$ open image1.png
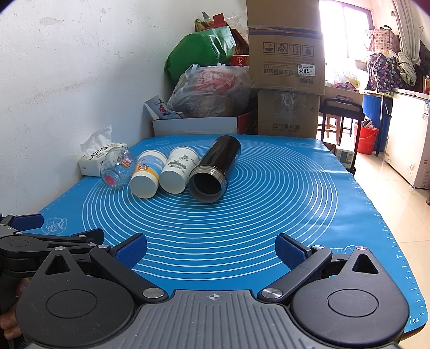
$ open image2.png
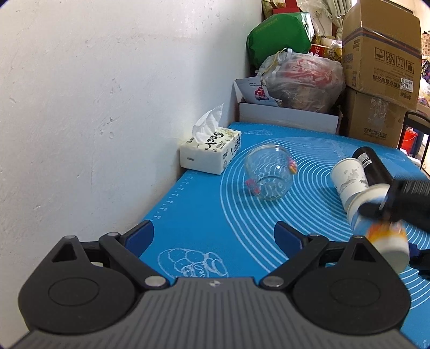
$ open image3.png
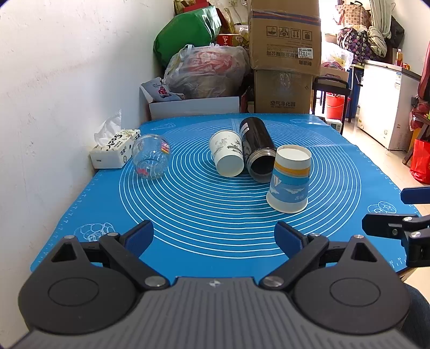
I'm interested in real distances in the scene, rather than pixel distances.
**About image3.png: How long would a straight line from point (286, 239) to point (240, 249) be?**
Straight-line distance, point (286, 239) to point (240, 249): 13 centimetres.

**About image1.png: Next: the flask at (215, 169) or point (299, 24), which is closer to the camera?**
For the flask at (215, 169) versus point (299, 24), closer to the camera is the flask at (215, 169).

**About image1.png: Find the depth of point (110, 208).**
Along the camera's viewing axis, point (110, 208) is 33 centimetres out.

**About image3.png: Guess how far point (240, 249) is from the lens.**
The camera is separated from point (240, 249) by 23 centimetres.

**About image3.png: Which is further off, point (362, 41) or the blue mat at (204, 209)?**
Of point (362, 41) and the blue mat at (204, 209), the one farther from the camera is point (362, 41).

